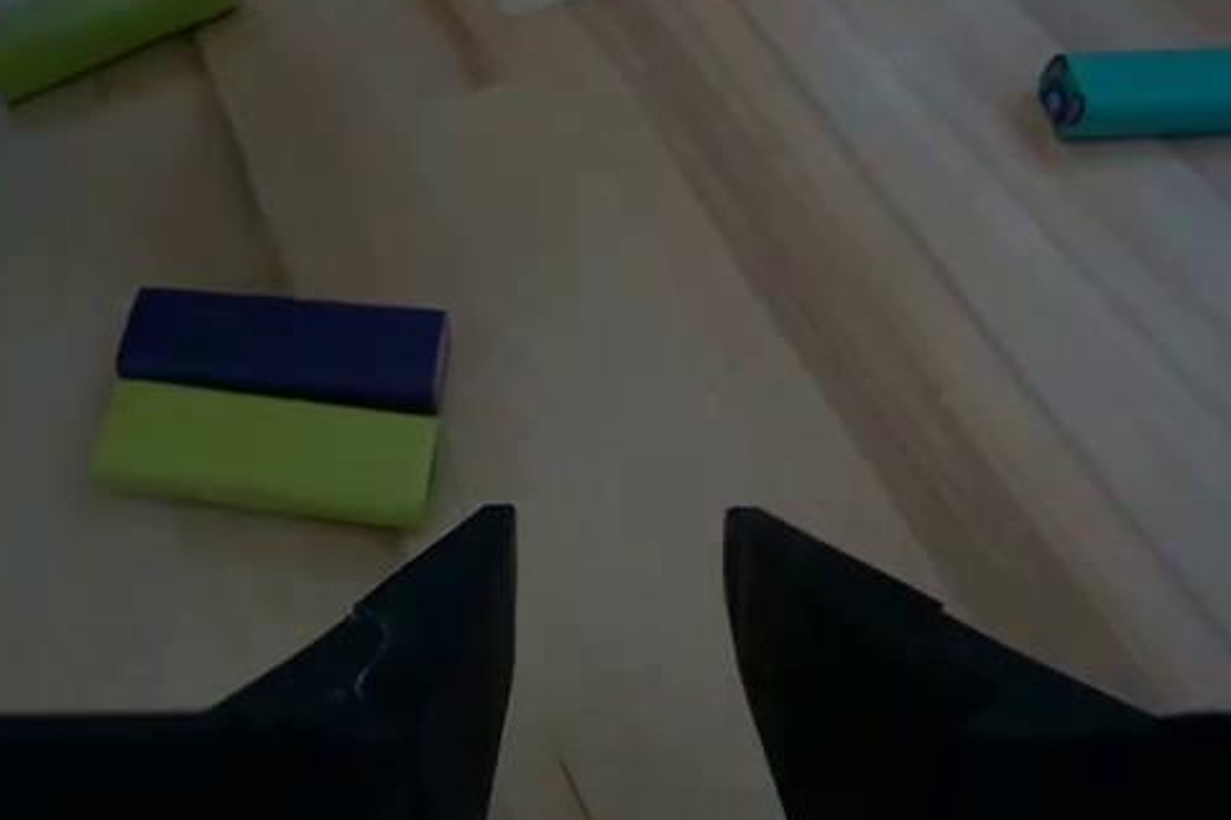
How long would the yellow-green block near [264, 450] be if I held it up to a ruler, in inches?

about 2.9 in

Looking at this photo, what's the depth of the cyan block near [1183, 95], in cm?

about 23.9 cm

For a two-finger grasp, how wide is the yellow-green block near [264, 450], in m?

about 0.025 m

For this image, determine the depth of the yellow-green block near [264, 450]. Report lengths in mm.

about 183 mm

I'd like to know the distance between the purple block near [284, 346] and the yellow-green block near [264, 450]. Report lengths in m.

about 0.026 m

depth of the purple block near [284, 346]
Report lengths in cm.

about 19.5 cm

